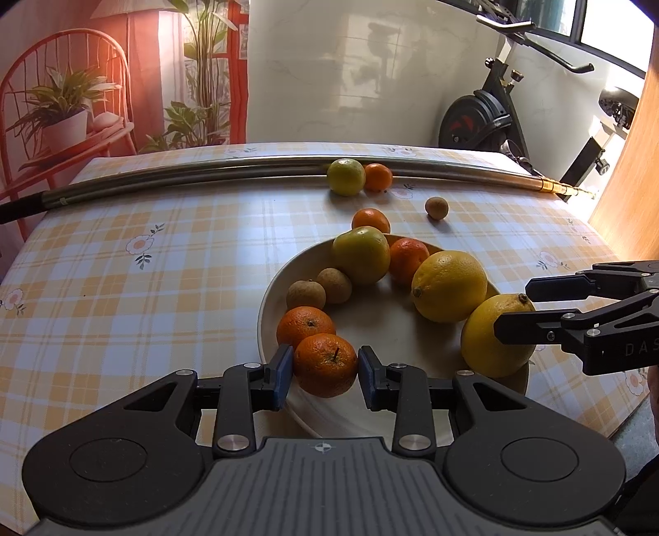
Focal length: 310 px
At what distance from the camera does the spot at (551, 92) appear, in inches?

About 35.9 in

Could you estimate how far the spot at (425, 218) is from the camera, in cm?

About 35.6 cm

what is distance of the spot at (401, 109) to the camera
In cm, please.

About 140.2 cm

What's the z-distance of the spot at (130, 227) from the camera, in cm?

About 29.3 cm

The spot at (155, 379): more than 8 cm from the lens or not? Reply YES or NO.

YES

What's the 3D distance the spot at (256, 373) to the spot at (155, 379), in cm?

About 12.5 cm

